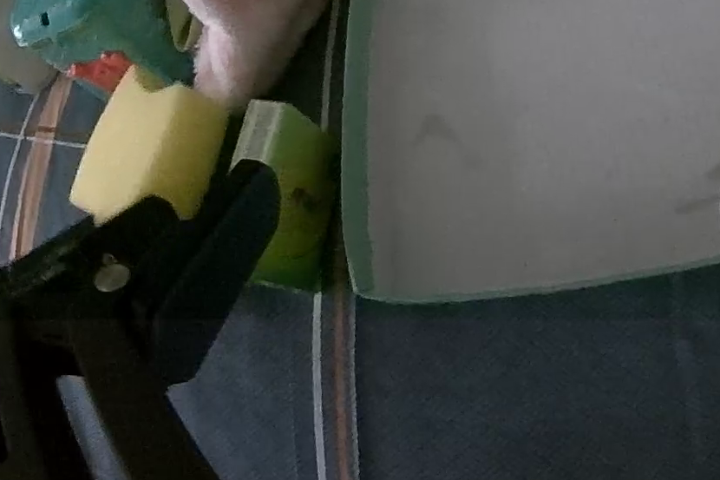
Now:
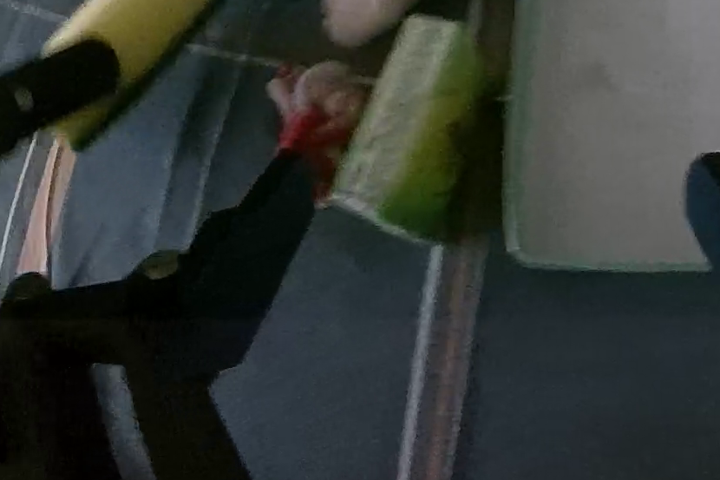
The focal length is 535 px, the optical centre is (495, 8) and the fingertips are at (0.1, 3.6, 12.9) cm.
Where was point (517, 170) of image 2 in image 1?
[355, 226]
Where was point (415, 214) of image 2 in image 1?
[281, 274]
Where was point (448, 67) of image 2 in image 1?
[280, 144]
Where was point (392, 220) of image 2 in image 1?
[268, 279]
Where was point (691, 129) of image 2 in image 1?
[531, 160]
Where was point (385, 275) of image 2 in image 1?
[280, 326]
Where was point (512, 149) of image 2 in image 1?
[347, 208]
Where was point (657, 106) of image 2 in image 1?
[496, 144]
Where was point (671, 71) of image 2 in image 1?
[506, 109]
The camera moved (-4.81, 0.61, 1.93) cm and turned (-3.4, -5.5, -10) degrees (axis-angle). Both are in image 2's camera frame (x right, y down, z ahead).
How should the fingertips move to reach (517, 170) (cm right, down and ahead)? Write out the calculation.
Match in image 1: (355, 226)
Lens distortion: too large to triangulate
Depth ≈ 16.5 cm
Right of the camera ≈ 0.7 cm
Down from the camera ≈ 5.2 cm
From the fingertips = (right, down, depth) − fingertips = (0.7, 5.2, 16.5) − (0.1, 3.6, 12.9) = (0.6, 1.6, 3.6) cm
Would closing now pinch that exact spot? no
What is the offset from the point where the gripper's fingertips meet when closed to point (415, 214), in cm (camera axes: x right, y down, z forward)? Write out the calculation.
Match in image 1: (281, 274)
Lens distortion: too large to triangulate
Depth ≈ 14.5 cm
Right of the camera ≈ -2.3 cm
Down from the camera ≈ 6.0 cm
From the fingertips = (right, down, depth) − fingertips = (-2.3, 6.0, 14.5) − (0.1, 3.6, 12.9) = (-2.4, 2.4, 1.6) cm
Would closing now pinch that exact spot? no
